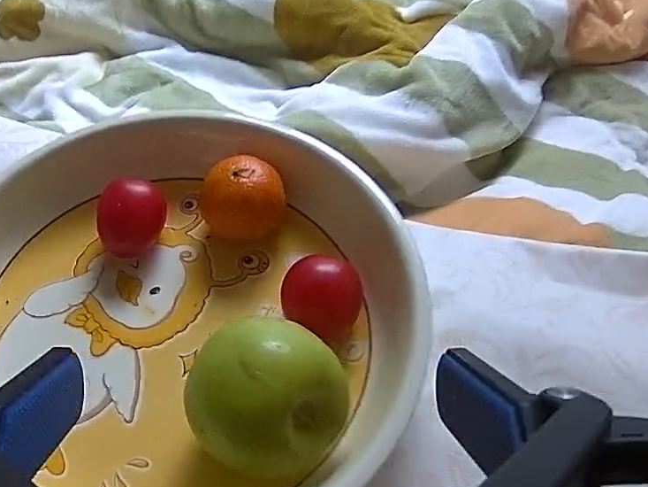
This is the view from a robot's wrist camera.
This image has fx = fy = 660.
Please work out how wide the small orange is. No need to be exact. Close to 4cm.
The green apple width? No need to be exact. That'd be about 5cm.
Roughly how far is the bowl at pixel x=7, y=286 from the green apple at pixel x=268, y=390 in the actual scene? No need to be exact. Roughly 14cm.
Between the green apple and the small orange, which is further from where the shot was taken? Looks like the small orange.
